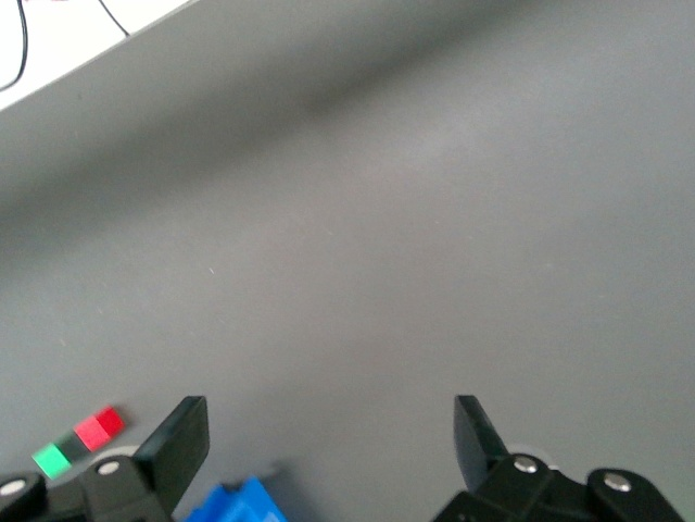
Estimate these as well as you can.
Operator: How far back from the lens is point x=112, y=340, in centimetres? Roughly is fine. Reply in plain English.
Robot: The distance between the lens and point x=112, y=340 is 57 centimetres.
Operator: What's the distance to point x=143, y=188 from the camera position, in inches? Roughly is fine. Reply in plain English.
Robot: Point x=143, y=188 sits 21 inches from the camera.
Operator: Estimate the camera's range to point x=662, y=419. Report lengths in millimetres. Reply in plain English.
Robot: From where the picture was taken, point x=662, y=419 is about 589 millimetres away.
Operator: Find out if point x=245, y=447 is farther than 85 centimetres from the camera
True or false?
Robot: false
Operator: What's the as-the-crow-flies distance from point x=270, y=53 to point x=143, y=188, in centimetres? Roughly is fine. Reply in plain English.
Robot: Point x=270, y=53 and point x=143, y=188 sit about 24 centimetres from each other.
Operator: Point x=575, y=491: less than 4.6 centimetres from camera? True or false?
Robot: false
